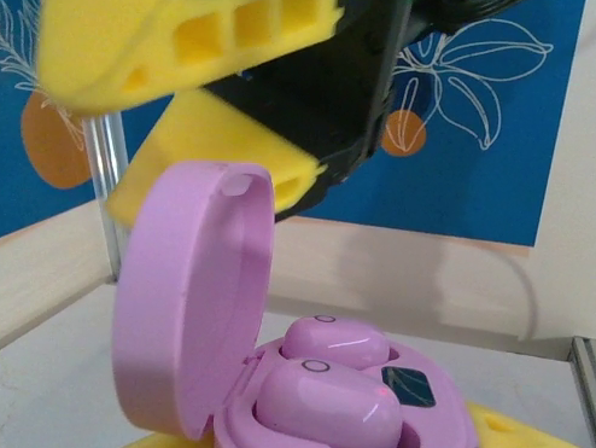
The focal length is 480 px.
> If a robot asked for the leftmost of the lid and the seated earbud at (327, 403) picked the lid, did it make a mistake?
no
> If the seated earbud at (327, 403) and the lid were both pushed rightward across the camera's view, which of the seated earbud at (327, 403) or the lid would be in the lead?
the seated earbud
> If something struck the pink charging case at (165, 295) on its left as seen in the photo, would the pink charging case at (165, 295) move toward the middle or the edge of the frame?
the middle
